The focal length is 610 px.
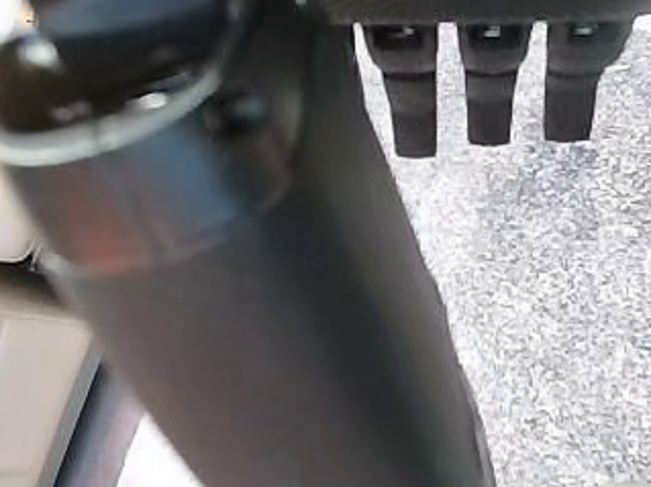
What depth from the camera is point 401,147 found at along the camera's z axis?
0.151 metres

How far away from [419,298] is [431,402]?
0.052 feet

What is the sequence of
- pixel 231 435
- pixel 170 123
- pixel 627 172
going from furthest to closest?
pixel 627 172
pixel 231 435
pixel 170 123

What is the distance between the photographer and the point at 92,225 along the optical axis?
0.059 meters

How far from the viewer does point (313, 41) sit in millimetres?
62

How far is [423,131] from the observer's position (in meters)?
0.145

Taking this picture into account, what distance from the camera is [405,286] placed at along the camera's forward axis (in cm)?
7.8

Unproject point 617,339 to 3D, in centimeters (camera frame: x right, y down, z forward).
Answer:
(21.0, 7.0, 42.6)

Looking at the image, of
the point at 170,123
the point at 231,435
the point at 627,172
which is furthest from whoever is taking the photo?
the point at 627,172

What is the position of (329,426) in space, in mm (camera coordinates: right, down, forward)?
(1, 22, 77)

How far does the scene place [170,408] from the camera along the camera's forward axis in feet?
0.247

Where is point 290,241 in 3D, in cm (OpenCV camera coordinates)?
(-0.3, 0.0, 6.3)

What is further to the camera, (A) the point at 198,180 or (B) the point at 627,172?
(B) the point at 627,172

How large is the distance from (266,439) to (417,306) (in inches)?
0.95

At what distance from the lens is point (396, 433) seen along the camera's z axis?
0.082 m

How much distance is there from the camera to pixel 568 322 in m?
0.461

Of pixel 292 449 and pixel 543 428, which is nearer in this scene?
pixel 292 449

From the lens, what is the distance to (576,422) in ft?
1.443

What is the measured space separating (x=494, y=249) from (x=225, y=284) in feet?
1.644

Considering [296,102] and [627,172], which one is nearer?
[296,102]

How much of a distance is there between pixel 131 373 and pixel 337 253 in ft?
0.085

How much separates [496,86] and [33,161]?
0.365 ft

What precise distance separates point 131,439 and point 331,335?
0.898 metres
